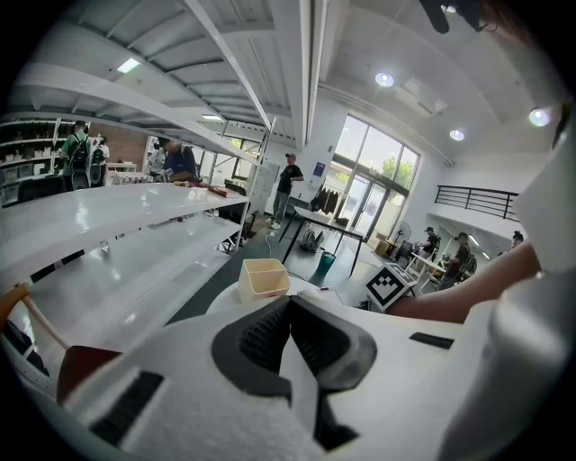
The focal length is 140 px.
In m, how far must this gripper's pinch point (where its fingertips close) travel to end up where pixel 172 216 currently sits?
0.751

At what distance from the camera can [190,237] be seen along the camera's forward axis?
3.446 feet

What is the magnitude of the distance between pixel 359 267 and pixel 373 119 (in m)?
5.424

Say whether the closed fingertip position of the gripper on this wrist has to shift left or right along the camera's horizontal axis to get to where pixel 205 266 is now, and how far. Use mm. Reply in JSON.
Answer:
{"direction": "left", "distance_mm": 876}

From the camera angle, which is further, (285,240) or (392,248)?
(392,248)

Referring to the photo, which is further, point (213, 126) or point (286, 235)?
point (213, 126)

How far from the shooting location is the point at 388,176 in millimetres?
4497

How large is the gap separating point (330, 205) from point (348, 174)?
4.692ft

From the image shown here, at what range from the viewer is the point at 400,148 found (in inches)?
161.53

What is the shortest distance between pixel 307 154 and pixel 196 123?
180.25 inches

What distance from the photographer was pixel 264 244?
2.249 m

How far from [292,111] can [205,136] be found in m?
2.245

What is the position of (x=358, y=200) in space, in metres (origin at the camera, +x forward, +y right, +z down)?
(4.904, 2.777, -1.170)

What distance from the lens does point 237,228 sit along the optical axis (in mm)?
1578

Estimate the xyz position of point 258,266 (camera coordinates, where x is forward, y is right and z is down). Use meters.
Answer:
(0.386, -0.085, 0.108)

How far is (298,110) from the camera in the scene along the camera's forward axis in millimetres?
1916

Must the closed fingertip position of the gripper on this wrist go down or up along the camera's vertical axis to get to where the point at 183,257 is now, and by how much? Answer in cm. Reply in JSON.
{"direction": "down", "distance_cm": 13.7}

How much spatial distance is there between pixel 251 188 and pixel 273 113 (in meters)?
2.233

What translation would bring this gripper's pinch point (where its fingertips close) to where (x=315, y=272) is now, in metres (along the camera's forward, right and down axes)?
(1.894, 0.417, 0.593)

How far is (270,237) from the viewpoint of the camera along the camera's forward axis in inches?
103.34

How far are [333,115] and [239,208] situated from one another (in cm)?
486.7

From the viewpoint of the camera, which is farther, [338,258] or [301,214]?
[338,258]

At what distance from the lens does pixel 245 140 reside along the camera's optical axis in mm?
4655

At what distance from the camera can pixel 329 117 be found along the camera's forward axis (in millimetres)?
3888

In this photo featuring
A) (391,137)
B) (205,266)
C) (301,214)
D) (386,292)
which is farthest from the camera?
(391,137)

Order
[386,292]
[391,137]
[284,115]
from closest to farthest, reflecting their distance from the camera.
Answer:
[386,292]
[284,115]
[391,137]

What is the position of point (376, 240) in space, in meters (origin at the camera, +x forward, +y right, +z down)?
(4.652, 3.402, 0.410)
